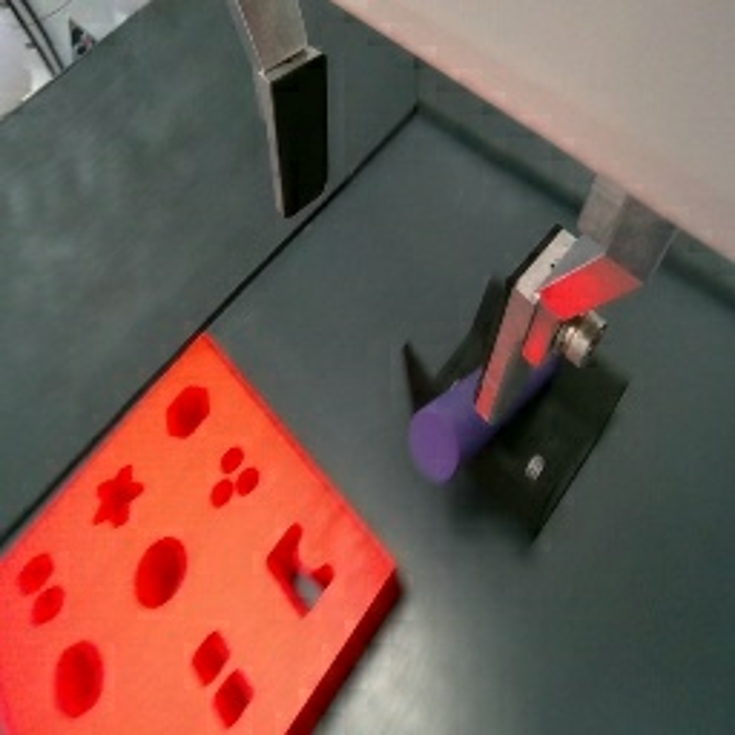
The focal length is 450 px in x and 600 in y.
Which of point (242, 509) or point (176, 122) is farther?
point (176, 122)

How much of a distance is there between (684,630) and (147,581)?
0.360 metres

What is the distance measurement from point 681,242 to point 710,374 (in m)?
0.090

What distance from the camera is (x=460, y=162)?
0.490 m

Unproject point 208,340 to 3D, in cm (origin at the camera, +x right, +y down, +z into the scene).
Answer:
(-13.1, -2.0, 39.1)

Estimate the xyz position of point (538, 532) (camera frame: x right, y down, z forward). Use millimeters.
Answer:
(126, 85, 314)

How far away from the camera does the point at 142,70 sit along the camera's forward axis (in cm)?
42.2

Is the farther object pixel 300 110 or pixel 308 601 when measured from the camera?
pixel 308 601

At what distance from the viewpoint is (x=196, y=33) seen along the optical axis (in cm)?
43.6

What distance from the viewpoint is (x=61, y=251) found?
1.339 feet

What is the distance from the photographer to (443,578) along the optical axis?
0.323 m

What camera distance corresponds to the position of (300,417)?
40.0 cm

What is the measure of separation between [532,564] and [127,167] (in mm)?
435

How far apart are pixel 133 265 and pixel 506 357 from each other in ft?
1.350

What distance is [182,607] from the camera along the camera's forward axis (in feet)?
0.983

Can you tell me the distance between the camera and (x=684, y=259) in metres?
0.375

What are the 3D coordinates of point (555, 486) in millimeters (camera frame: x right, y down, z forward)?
(142, 63, 323)

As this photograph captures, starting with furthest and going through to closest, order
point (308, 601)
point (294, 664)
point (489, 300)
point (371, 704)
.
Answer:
point (489, 300), point (308, 601), point (371, 704), point (294, 664)

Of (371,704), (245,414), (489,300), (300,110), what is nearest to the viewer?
(300,110)

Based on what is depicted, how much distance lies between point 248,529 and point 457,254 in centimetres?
27.3

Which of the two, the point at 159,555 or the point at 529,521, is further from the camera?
the point at 159,555

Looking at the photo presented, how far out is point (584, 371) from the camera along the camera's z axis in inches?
13.12

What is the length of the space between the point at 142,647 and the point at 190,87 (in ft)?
1.229
